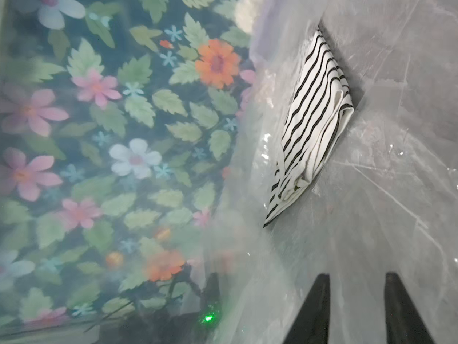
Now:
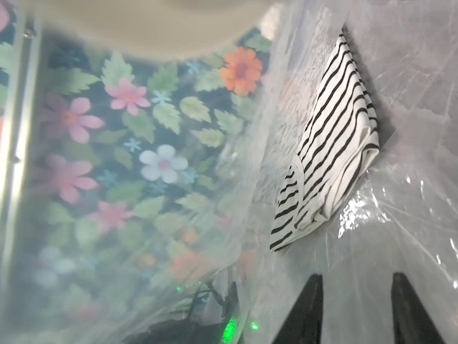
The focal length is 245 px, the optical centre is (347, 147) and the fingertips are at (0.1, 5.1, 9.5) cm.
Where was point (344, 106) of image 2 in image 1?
[320, 82]
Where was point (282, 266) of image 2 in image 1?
[270, 239]
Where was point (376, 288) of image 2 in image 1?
[350, 236]
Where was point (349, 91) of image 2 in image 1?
[323, 68]
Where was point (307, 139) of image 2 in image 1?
[285, 121]
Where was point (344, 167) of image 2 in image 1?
[322, 131]
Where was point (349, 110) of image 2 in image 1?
[324, 84]
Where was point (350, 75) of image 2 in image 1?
[323, 54]
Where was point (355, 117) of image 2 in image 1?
[329, 87]
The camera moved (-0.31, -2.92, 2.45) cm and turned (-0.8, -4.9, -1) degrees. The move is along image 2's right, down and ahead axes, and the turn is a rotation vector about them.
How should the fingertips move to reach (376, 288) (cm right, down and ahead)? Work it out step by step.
Same point in image 1: (350, 236)
Lens distortion: small
With the camera's turn undone = (350, 236) rotated by (0.8, 4.9, 1) degrees = (369, 233)
Disparity in y = 233 − 288 = -55 px
Pixels from centre = 233 − 147 = 86 px
Depth = (focal length × move down − pixels from centre × move ahead) ÷ disparity = (245 × (-2.92) − 86 × 2.45) ÷ (-55) = (-715.4 − 210.7) ÷ (-55) = -926.1 ÷ (-55) = 16.8 cm
Right of the camera ≈ 2.0 cm
Down from the camera ≈ 9.0 cm
From the fingertips = (right, down, depth) − fingertips = (2.0, 9.0, 16.8) − (0.1, 5.1, 9.5) = (1.9, 3.9, 7.3) cm
Would the fingertips close on that exact spot? no
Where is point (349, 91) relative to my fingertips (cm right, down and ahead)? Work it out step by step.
Same point in image 1: (323, 68)
Lens distortion: small, but non-square pixels can throw off triangulation
Estimated depth ≈ 24.8 cm
Right of the camera ≈ 0.3 cm
Down from the camera ≈ -5.3 cm
From the fingertips = (right, down, depth) − fingertips = (0.3, -5.3, 24.8) − (0.1, 5.1, 9.5) = (0.2, -10.4, 15.3) cm
Would the fingertips close on that exact spot? no
